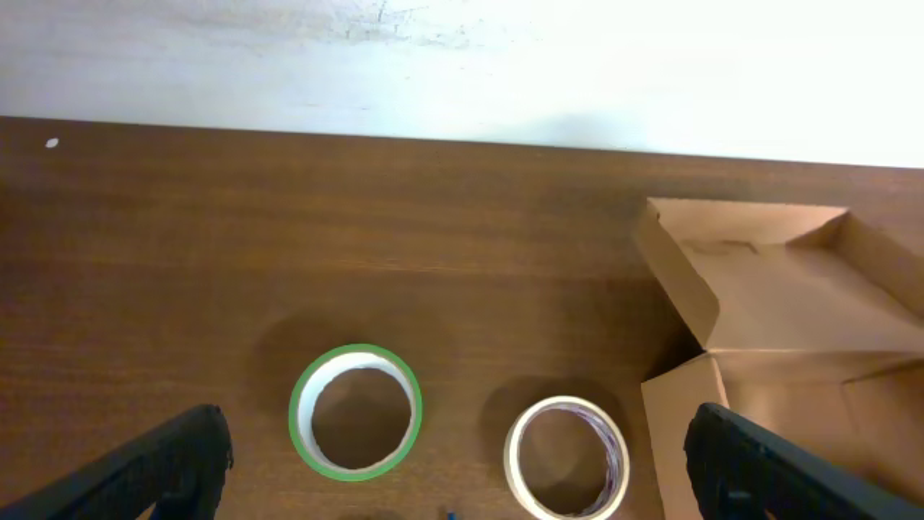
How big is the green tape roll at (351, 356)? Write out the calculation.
True size: about 8.8 cm
Opposite edges: (355, 344), (355, 480)
Size in the image = 480 - 344 = 136 px
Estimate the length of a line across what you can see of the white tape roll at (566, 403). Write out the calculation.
True size: about 9.2 cm
Opposite edges: (504, 457), (627, 457)
Size in the image = 627 - 504 = 123 px
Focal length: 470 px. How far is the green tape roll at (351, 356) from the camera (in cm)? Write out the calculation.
Distance = focal length * true size / size in the image = 470 * 8.8 / 136 = 30.4 cm
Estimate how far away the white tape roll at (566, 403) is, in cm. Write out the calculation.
Distance = focal length * true size / size in the image = 470 * 9.2 / 123 = 35.2 cm
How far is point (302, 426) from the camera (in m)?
0.31
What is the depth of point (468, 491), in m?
0.35
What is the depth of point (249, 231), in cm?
41.7
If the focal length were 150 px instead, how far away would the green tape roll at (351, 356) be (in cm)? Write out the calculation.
Distance = focal length * true size / size in the image = 150 * 8.8 / 136 = 9.7 cm
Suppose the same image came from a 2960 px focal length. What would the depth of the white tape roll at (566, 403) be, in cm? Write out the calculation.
Distance = focal length * true size / size in the image = 2960 * 9.2 / 123 = 221.4 cm
